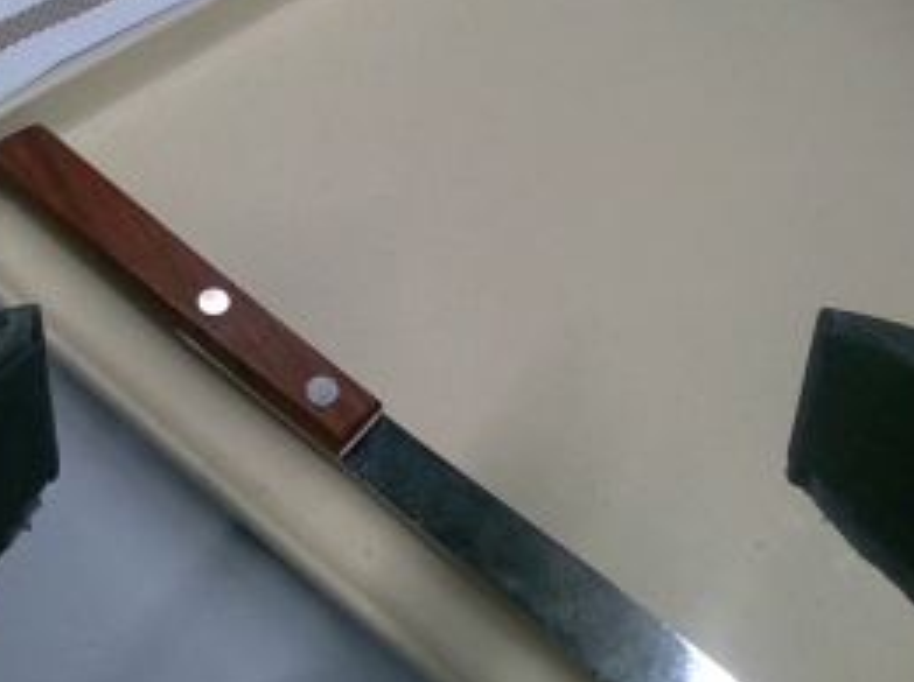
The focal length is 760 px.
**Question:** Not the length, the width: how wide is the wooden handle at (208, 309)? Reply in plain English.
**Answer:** The span of the wooden handle at (208, 309) from edge to edge is 0.5 in.

